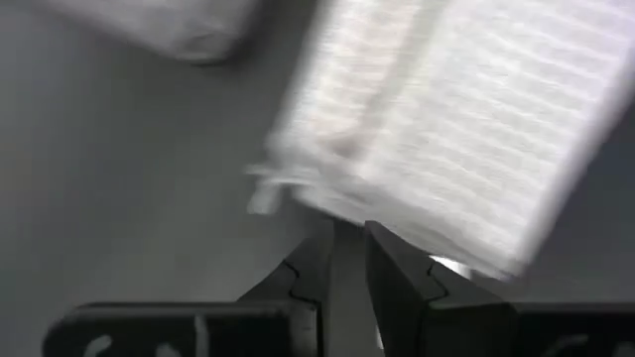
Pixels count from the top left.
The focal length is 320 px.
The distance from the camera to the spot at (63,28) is 7 inches.
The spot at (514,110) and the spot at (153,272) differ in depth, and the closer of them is the spot at (514,110).
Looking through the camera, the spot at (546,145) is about 6 inches away.
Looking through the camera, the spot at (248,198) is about 6 inches away.
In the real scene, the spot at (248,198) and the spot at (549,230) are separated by 6 inches, point to point.
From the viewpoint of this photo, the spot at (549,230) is 6 inches away.
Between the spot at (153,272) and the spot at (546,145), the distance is 8 inches.
